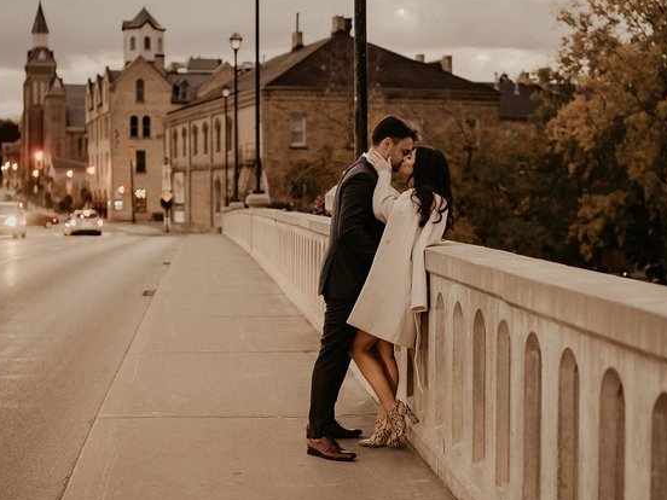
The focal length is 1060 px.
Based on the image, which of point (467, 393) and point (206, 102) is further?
point (206, 102)

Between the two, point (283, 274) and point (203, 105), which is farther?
point (203, 105)

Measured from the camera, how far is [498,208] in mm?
44833

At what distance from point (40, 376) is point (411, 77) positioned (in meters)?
58.9

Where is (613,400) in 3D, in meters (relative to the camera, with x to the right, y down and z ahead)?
(0.90, 0.48, 3.40)

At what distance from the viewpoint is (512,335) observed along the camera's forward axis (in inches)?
169

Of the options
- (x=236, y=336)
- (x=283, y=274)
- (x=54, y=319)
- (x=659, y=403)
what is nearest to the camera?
(x=659, y=403)

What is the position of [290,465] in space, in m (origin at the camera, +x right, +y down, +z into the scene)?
(-0.23, 1.16, 5.78)

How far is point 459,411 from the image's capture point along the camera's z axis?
5.25 meters

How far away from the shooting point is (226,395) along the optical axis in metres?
7.63

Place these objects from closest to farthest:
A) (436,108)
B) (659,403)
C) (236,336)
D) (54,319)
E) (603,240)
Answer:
1. (659,403)
2. (236,336)
3. (54,319)
4. (603,240)
5. (436,108)

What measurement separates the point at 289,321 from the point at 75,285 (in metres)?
7.45

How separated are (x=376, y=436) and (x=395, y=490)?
86 cm

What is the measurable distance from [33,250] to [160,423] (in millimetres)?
25556

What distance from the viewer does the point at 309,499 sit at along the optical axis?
203 inches

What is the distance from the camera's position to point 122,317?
13.7 meters

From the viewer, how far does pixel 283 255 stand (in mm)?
16308

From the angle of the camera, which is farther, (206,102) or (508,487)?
(206,102)

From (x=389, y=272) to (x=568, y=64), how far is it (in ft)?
128

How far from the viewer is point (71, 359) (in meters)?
9.98

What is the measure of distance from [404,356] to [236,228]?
2970 cm

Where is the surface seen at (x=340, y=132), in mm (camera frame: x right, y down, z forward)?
(402, -7052, 63020)

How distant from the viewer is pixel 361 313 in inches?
224
